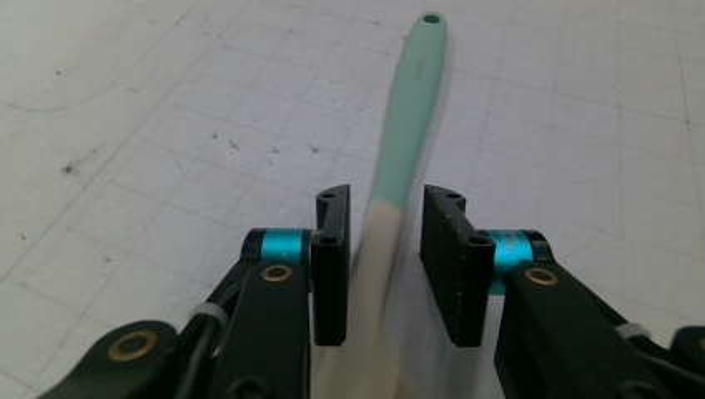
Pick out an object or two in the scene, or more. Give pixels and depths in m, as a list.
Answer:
- mint spatula [396, 158]: 0.127 m

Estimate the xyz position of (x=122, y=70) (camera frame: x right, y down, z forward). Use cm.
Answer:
(-10.2, -5.7, 15.8)

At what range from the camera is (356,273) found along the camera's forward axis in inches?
4.18

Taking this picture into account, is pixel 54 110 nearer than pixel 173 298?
No

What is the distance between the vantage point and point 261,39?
16.7cm

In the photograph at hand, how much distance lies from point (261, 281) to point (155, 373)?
0.068 feet

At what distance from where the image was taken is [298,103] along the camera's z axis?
0.14 m

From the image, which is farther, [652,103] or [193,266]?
[652,103]

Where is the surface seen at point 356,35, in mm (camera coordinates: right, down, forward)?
(2, -76, 168)

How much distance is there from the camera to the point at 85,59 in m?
0.16

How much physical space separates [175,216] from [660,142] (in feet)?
0.58

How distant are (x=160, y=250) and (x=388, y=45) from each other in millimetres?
126

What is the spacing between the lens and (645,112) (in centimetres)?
14.0

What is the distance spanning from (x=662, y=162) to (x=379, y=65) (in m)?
0.11

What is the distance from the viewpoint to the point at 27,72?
6.25 inches

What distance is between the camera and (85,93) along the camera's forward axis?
151 millimetres

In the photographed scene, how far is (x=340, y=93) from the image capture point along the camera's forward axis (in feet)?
0.48

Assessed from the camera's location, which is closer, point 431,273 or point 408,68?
point 431,273
